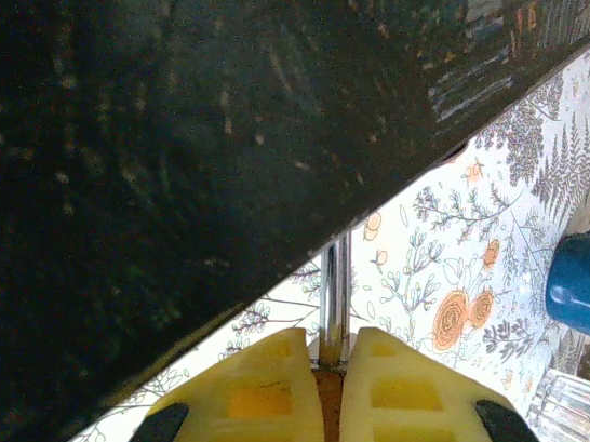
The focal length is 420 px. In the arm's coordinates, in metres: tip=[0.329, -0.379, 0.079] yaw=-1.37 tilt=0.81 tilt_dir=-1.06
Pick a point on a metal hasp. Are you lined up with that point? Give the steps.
Metal hasp: at (336, 264)
Spot straight below the gripper: (199, 278)
Offset right in the image ≈ -0.002 m
Offset up in the image ≈ 0.023 m
Image right, in the arm's axes = (cos(yaw), sin(yaw)) = (cos(-1.37), sin(-1.37)) = (0.199, -0.980)
Image up, in the arm's axes = (-sin(yaw), cos(yaw)) = (0.980, 0.199)
Move = offset right × image right + offset up × image up = -0.002 × (0.199, -0.980) + 0.023 × (0.980, 0.199) = (0.022, 0.007) m
Goal = tip + move = (0.329, -0.379) + (0.022, 0.007) = (0.351, -0.372) m
Length of the move = √(0.022² + 0.007²) = 0.023 m
Lined up (within 0.02 m)? 0.023 ≥ 0.02, so no
